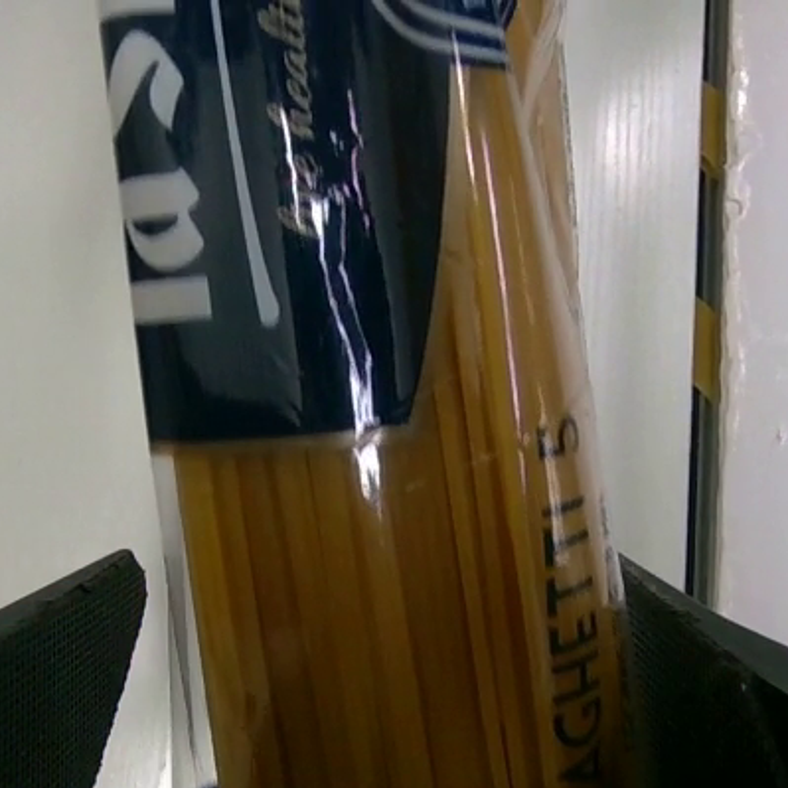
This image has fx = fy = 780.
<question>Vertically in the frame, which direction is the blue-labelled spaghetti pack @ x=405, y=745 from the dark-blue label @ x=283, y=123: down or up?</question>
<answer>Down</answer>
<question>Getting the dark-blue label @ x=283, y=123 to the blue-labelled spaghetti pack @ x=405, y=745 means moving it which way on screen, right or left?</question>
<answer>Right</answer>
